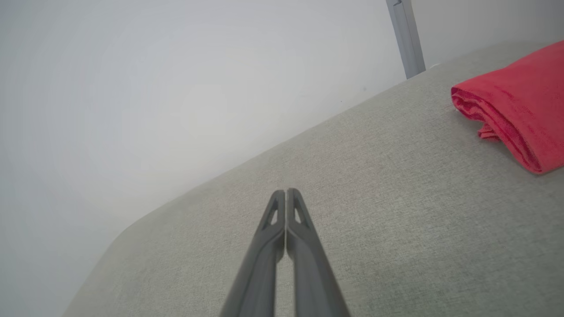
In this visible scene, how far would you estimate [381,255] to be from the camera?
0.188m

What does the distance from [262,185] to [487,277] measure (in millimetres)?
292

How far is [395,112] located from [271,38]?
1.140 feet

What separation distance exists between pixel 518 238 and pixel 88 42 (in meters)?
0.705

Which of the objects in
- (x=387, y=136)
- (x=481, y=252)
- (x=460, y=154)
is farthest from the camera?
(x=387, y=136)

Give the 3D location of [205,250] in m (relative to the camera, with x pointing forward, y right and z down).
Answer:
(0.325, -0.114, 0.142)

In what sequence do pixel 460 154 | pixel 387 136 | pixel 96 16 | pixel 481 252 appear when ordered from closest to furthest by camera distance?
pixel 481 252 → pixel 460 154 → pixel 387 136 → pixel 96 16

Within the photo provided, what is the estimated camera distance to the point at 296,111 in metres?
0.592

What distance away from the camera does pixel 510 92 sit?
0.584 feet

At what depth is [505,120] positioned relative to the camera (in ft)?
0.569

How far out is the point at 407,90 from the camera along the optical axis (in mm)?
355

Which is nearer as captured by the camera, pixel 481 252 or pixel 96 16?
pixel 481 252

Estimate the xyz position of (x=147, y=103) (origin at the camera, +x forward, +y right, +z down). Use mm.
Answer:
(525, -329, -133)

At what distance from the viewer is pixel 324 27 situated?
517 mm

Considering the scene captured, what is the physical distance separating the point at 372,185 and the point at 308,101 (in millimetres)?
389

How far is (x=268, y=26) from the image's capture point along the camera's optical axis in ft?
1.647

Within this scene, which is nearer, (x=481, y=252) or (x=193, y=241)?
(x=481, y=252)

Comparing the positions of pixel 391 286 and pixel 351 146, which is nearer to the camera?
pixel 391 286

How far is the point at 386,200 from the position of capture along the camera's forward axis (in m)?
0.220

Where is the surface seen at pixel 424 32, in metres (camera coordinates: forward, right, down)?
(0.535, 0.363, -0.318)

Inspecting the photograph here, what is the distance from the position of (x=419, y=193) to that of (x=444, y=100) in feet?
0.536

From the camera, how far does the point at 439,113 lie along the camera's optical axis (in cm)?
27.2

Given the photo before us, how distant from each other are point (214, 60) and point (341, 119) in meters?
0.333
